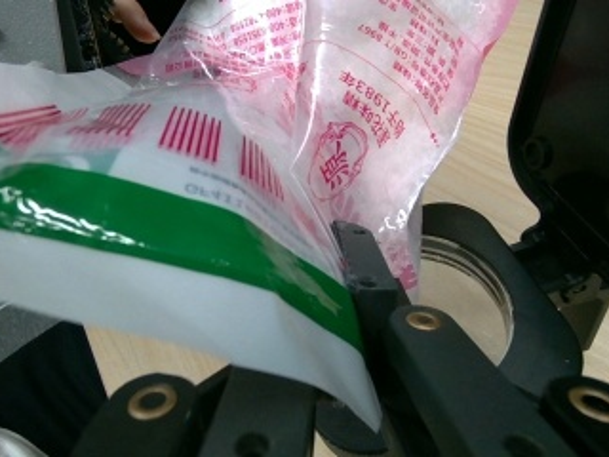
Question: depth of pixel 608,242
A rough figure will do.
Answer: Approximately 11 centimetres.

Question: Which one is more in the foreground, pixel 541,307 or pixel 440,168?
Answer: Pixel 541,307.

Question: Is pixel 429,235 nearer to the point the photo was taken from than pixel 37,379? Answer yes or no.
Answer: Yes.

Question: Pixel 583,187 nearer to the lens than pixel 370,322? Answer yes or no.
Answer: No.

